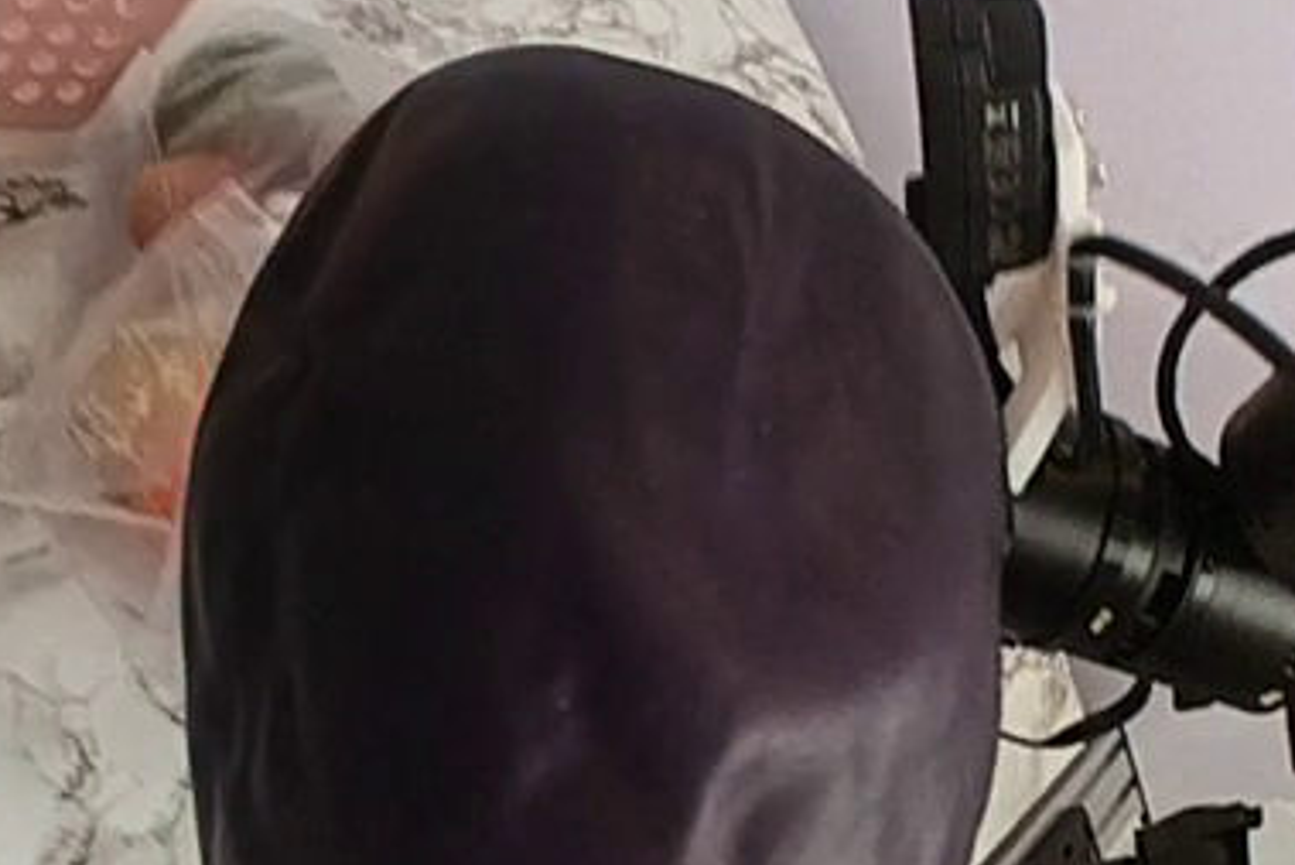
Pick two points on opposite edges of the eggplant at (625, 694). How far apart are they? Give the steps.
True size ≈ 6.1 cm
Endpoints: (189, 694), (999, 694)
Size in pixels = 999 - 189 = 810 px
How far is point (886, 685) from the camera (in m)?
0.074
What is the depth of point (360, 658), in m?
0.076
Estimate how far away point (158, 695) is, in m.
0.311
